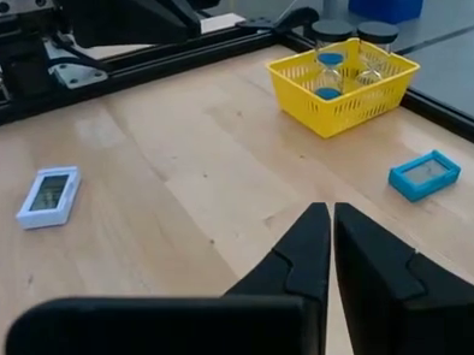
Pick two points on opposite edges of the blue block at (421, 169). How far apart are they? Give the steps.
Actual size ≈ 3.7 cm
Endpoints: (417, 158), (431, 192)
Size in the image = √((431 − 417)² + (192 − 158)²) = 37 px
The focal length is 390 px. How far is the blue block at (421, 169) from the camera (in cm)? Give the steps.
Distance from the camera = focal length × actual size ÷ size in the image = 390 × 3.7 ÷ 37 = 39.0 cm
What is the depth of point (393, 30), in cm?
43.5
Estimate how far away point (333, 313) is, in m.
0.275
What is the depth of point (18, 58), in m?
0.427
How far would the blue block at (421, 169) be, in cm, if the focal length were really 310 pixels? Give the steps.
Distance from the camera = focal length × actual size ÷ size in the image = 310 × 3.7 ÷ 37 = 31.0 cm
